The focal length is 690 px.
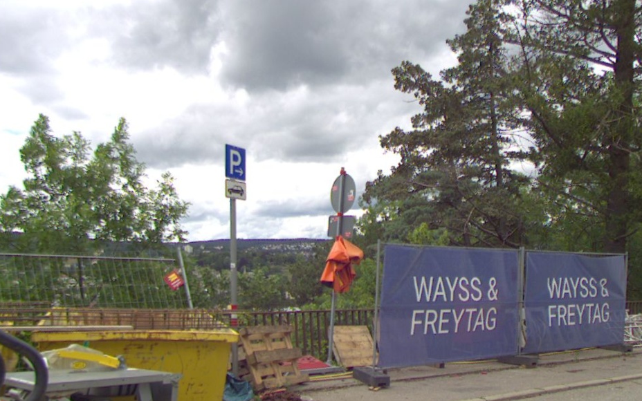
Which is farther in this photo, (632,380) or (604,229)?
(604,229)

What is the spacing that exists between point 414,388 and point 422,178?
11310mm

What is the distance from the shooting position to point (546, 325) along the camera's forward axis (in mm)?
12207

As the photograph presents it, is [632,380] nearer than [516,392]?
No

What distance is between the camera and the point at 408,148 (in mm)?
21758

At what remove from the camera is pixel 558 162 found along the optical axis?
18.4m

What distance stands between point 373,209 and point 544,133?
2392cm

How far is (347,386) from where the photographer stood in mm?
9204

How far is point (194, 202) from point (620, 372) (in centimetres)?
739

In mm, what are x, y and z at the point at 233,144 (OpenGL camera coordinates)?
(-1119, 674, -8908)

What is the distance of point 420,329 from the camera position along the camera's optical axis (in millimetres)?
10314

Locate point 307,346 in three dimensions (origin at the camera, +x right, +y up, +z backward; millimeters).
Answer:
(-202, -2199, -10571)

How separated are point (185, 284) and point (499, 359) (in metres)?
5.58

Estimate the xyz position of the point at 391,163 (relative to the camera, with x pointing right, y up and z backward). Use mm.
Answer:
(2238, 1114, -21975)

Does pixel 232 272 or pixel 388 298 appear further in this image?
pixel 232 272

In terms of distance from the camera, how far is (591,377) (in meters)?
10.3

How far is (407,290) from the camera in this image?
1009cm

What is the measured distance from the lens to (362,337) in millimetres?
10913

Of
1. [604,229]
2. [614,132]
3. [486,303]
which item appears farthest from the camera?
[604,229]

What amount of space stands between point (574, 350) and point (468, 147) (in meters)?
9.27

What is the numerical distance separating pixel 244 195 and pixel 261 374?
229cm

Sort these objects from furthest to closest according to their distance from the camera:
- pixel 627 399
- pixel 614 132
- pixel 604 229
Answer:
pixel 604 229
pixel 614 132
pixel 627 399

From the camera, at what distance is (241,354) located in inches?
354
